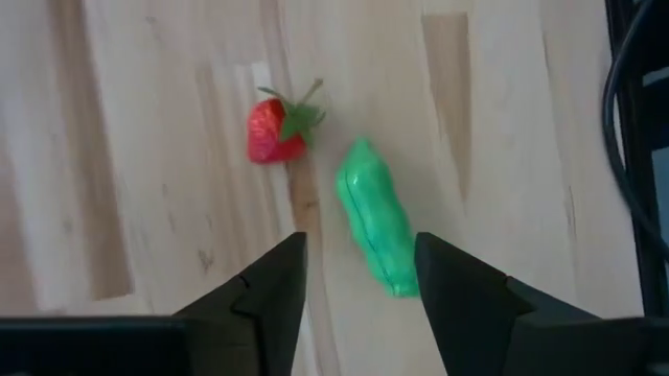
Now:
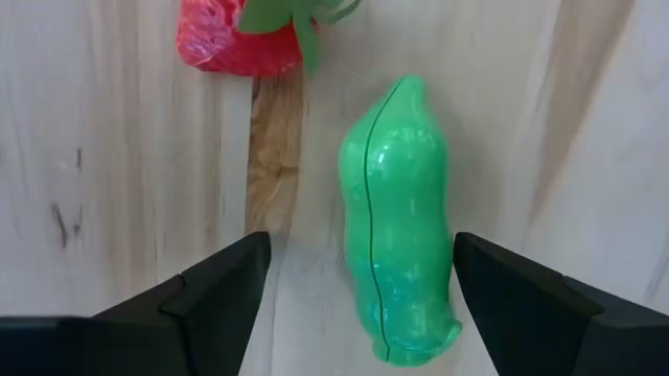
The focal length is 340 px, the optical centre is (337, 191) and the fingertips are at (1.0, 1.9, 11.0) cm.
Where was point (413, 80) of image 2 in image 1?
[362, 141]
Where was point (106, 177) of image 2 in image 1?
[222, 229]
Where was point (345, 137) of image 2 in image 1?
[336, 178]
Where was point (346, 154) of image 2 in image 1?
[338, 186]
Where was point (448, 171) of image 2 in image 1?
[393, 175]
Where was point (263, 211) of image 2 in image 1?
[304, 228]
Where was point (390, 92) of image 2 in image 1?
[352, 148]
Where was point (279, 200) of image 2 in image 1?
[311, 220]
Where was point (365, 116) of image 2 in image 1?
[342, 164]
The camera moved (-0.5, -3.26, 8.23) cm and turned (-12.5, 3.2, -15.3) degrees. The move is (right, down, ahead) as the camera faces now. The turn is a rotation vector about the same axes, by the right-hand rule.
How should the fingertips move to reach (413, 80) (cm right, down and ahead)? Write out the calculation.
Same point in image 1: (362, 141)
Lens distortion: small
Without the rotation = (362, 141) rotated by (12.5, -3.2, 15.3) degrees = (367, 69)
Parallax in x = 367 - 413 = -46 px
Pixels from centre = 367 - 337 = 30 px
Depth = (focal length × move right - pixels from centre × move ahead) / parallax = (340 × (-0.5) - 30 × 8.23) / (-46) = (-170 - 246.9) / (-46) = -416.9 / (-46) = 9.1 cm
Right of the camera = (x - centre x) × depth / focal length = (413 - 337) × 9.1 / 340 = 2.0 cm
Down from the camera = (y - centre y) × depth / focal length = (80 - 191) × 9.1 / 340 = -3.0 cm
Offset = (right, down, depth) - fingertips = (2.0, -3.0, 9.1) - (1.0, 1.9, 11.0) = (1.0, -4.9, -1.9) cm
Between the fingers? no
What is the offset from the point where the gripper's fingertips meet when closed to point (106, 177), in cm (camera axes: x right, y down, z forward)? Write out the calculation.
Same point in image 1: (222, 229)
Lens distortion: small
Without the rotation = (222, 229) rotated by (12.5, -3.2, 15.3) degrees = (203, 120)
Parallax in x = 203 - 106 = 97 px
Pixels from centre = 203 - 337 = -134 px
Depth = (focal length × move right - pixels from centre × move ahead) / parallax = (340 × (-0.5) - (-134) × 8.23) / 97 = (-170 - (-1102.82)) / 97 = 932.82 / 97 = 9.6 cm
Right of the camera = (x - centre x) × depth / focal length = (106 - 337) × 9.6 / 340 = -6.5 cm
Down from the camera = (y - centre y) × depth / focal length = (177 - 191) × 9.6 / 340 = -0.4 cm
Offset = (right, down, depth) - fingertips = (-6.5, -0.4, 9.6) - (1.0, 1.9, 11.0) = (-7.5, -2.3, -1.4) cm
Between the fingers? no
